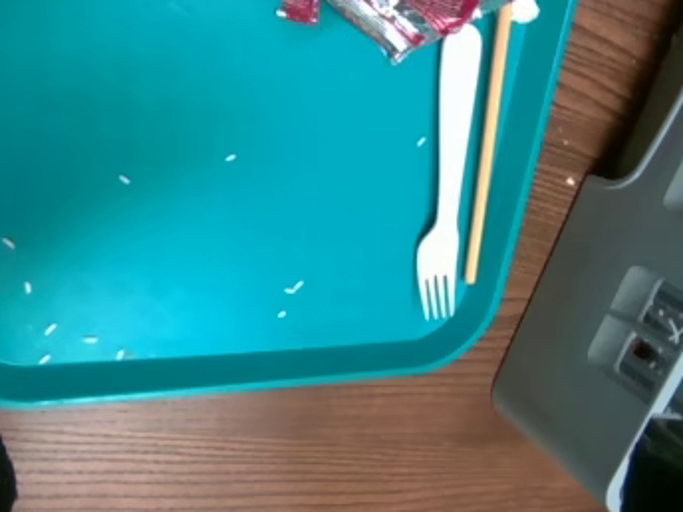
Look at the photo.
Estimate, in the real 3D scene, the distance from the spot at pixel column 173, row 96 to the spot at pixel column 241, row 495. 246 mm
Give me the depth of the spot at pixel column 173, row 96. 280 mm
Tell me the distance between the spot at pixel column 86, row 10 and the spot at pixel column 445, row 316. 251 mm
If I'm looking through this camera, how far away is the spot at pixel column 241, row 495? 396 mm
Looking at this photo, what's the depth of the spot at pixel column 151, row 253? 305 mm
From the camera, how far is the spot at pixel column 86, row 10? 254 mm
